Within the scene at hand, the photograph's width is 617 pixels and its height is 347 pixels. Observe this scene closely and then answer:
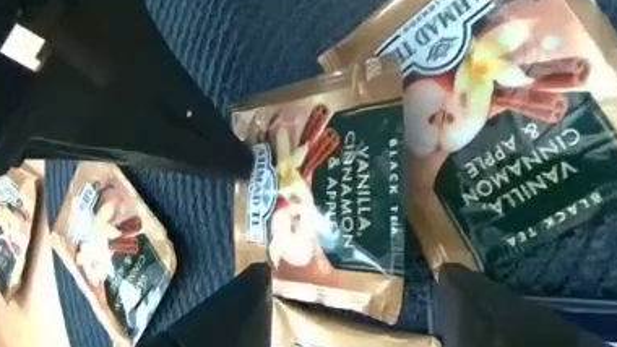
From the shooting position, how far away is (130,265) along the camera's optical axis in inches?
8.77

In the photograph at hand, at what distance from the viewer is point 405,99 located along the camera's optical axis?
0.150m

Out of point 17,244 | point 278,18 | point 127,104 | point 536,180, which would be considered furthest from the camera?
point 17,244

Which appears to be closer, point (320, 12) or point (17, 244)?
point (320, 12)

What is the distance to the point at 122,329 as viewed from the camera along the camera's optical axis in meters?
0.225

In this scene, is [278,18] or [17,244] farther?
[17,244]

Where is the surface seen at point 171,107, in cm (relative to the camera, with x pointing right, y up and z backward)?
(-4.1, 1.9, -15.9)

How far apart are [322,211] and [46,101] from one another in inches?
3.11

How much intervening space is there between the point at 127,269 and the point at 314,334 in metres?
0.096

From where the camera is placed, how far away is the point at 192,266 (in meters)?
0.205

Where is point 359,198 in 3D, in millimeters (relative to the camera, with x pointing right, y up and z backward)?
(14, -7, -147)

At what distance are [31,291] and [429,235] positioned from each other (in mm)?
230

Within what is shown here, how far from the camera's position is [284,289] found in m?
0.162

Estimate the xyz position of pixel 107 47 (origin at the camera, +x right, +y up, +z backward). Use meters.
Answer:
(-0.055, 0.034, -0.146)

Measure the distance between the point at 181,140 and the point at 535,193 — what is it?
10.0 centimetres

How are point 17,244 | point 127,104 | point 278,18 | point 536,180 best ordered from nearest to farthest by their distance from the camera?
point 536,180 < point 127,104 < point 278,18 < point 17,244

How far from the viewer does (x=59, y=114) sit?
0.138 m

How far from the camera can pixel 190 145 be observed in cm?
16.2

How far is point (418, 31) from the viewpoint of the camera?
0.148 m

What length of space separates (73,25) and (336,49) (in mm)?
74

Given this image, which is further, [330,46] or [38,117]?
[330,46]

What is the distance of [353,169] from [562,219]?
0.182 ft

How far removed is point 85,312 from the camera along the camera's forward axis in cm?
24.9
